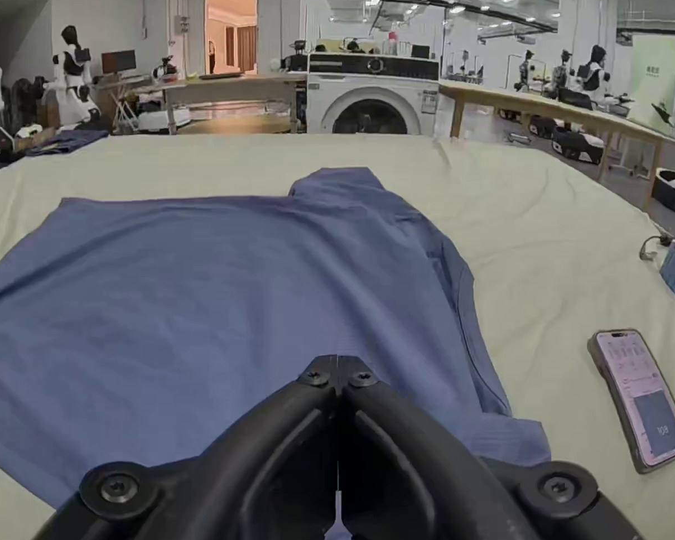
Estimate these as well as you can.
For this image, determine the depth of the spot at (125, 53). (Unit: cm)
368.9 cm

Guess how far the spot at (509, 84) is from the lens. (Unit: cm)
550.6 cm

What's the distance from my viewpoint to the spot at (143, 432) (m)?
0.192 m

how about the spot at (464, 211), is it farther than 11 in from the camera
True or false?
true

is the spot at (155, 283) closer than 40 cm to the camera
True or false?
true

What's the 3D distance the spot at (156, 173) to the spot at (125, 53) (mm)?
5562 mm

